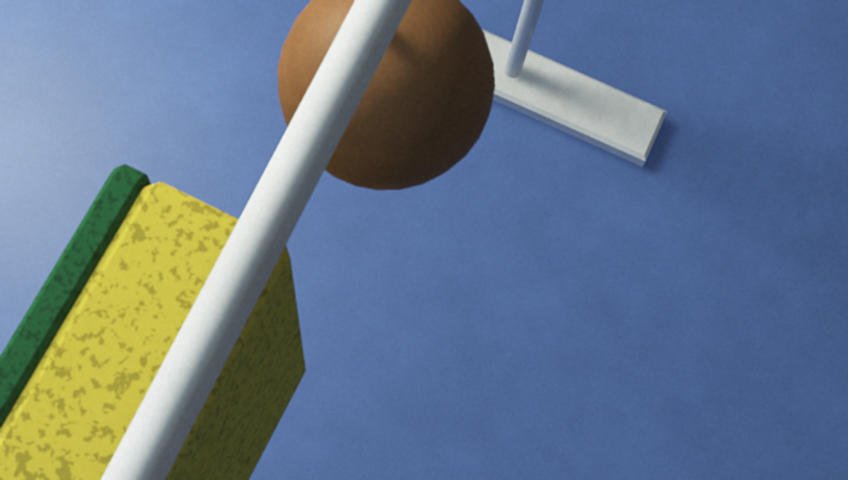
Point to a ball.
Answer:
[404,95]

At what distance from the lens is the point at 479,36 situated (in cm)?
24.2

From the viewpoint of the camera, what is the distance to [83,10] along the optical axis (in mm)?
653

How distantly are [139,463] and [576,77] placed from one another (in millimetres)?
488

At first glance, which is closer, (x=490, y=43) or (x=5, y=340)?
(x=5, y=340)

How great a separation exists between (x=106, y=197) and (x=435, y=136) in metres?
0.061

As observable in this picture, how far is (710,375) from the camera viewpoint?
2.030 ft

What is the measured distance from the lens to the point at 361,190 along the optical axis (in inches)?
24.99

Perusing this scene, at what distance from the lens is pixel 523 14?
580mm

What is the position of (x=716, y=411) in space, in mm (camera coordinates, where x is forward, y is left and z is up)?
(614, -142, -83)

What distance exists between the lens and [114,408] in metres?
0.205

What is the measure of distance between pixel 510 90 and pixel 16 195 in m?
0.251

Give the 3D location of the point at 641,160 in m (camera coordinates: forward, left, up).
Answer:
(0.639, -0.110, 0.040)

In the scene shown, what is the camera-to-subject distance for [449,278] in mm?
625

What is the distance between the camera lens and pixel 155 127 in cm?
63.8

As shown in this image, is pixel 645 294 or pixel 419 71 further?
pixel 645 294

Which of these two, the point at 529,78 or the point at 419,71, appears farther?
the point at 529,78

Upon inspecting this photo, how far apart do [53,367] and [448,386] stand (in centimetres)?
41.3
